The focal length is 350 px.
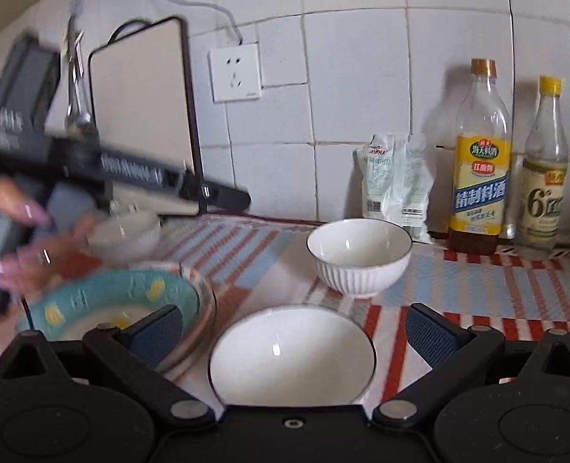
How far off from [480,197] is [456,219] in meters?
0.045

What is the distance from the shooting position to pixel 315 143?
1.826 feet

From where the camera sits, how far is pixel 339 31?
458 mm

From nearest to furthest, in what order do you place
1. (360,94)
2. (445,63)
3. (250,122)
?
1. (445,63)
2. (360,94)
3. (250,122)

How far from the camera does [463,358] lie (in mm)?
73

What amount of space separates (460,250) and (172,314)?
0.440 m

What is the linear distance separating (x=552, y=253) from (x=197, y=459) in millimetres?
556

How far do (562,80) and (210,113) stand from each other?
58.0 cm

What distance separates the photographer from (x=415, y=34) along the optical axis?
0.423 metres

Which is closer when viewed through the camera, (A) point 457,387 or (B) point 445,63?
(A) point 457,387

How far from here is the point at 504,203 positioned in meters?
0.444

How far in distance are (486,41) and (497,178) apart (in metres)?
0.197

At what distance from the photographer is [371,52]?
45.9 cm

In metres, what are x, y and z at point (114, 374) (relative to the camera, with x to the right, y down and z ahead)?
(-0.037, 0.031, 0.067)

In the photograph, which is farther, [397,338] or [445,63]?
[445,63]

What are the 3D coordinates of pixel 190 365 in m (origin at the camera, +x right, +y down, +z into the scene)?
(-0.084, 0.118, 0.294)

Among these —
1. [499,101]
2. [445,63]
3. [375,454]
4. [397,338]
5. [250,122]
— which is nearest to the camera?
[375,454]

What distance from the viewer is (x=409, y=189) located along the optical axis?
1.589 ft

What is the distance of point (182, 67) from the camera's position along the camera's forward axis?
53.7cm

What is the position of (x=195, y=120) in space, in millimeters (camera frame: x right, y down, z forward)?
(-151, -187, 571)

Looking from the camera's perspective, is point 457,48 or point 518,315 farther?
point 457,48

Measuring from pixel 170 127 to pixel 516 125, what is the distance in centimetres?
56.2

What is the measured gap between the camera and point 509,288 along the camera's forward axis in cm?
36.3
